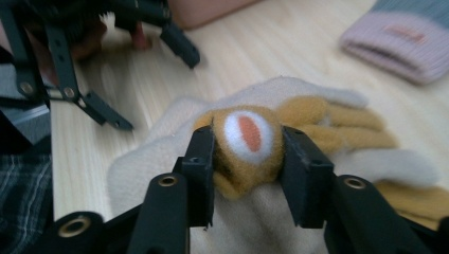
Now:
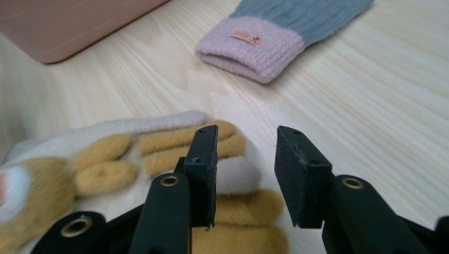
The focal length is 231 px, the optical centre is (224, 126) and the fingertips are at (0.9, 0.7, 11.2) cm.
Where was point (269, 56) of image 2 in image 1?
[438, 56]
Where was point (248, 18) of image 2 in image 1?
[403, 14]
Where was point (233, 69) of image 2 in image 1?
[384, 63]
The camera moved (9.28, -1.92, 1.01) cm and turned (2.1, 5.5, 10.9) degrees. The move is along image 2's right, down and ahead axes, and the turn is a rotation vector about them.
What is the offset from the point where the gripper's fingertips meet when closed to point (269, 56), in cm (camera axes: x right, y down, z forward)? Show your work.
In image 1: (438, 56)
Lens distortion: small
With the camera's turn undone = (438, 56) rotated by (-2.1, -5.5, -10.9) degrees = (384, 36)
Disparity in x = 384 - 269 = 115 px
Pixels from centre = 384 - 224 = 160 px
Depth = (focal length * move right - pixels from centre * move ahead) / disparity = (231 * 9.28 - 160 * 1.01) / 115 = (2143.68 - 161.6) / 115 = 1982.08 / 115 = 17.2 cm
Right of the camera = (x - centre x) * depth / focal length = (269 - 224) * 17.2 / 231 = 3.4 cm
Down from the camera = (y - centre y) * depth / focal length = (56 - 126) * 17.2 / 231 = -5.2 cm
Offset = (right, down, depth) - fingertips = (3.4, -5.2, 17.2) - (0.9, 0.7, 11.2) = (2.5, -5.9, 6.0) cm
Between the fingers? no
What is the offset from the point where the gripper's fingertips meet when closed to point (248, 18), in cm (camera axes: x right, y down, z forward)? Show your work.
In image 1: (403, 14)
Lens distortion: small
With the camera's turn undone = (403, 14) rotated by (-2.1, -5.5, -10.9) degrees = (346, 3)
Disparity in x = 346 - 248 = 98 px
Pixels from centre = 346 - 224 = 122 px
Depth = (focal length * move right - pixels from centre * move ahead) / disparity = (231 * 9.28 - 122 * 1.01) / 98 = (2143.68 - 123.22) / 98 = 2020.46 / 98 = 20.6 cm
Right of the camera = (x - centre x) * depth / focal length = (248 - 224) * 20.6 / 231 = 2.1 cm
Down from the camera = (y - centre y) * depth / focal length = (18 - 126) * 20.6 / 231 = -9.6 cm
Offset = (right, down, depth) - fingertips = (2.1, -9.6, 20.6) - (0.9, 0.7, 11.2) = (1.2, -10.3, 9.4) cm
Between the fingers? no
